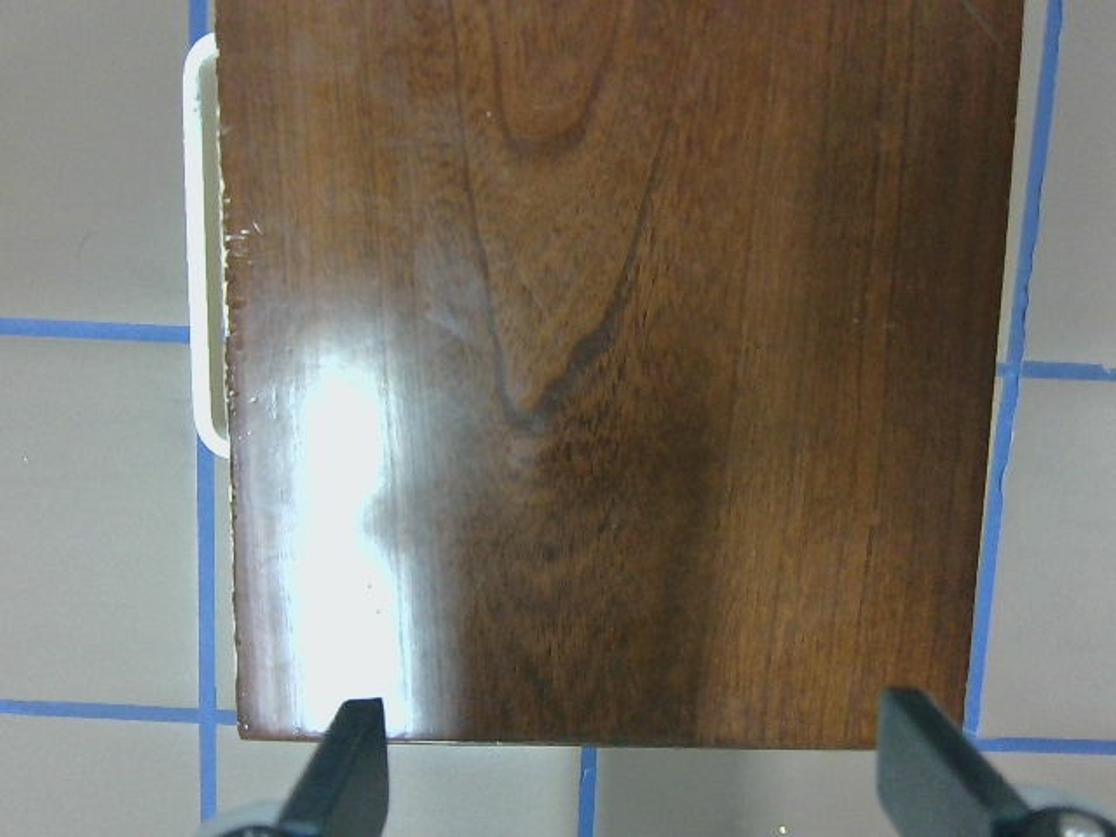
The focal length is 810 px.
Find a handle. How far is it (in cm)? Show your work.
Position in the image: (206, 365)
Edges: (198, 41), (211, 450)
Span in the image = √((211 - 198)² + (450 - 41)²) = 409 px
Actual span ≈ 16.2 cm
Distance = focal length × actual span / span in the image = 810 × 16.2 / 409 = 32.1 cm
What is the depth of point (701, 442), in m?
0.281
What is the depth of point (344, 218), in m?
0.270
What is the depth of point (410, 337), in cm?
27.5
